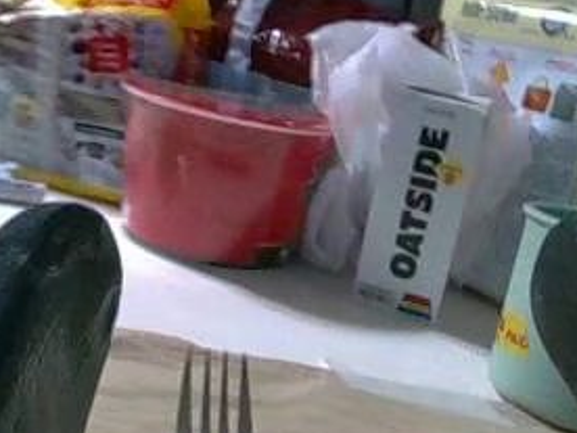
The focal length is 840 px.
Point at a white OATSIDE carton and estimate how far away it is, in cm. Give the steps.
Location: (431, 151)
Opposite edges: (394, 306), (444, 95)
Size in pixels = √((444 - 394)² + (306 - 95)²) = 217 px
Real size ≈ 11.7 cm
Depth = focal length · real size / size in pixels = 840 · 11.7 / 217 = 45.3 cm
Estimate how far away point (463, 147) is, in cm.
41.9
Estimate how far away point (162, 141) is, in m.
0.46
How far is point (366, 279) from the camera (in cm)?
45.6
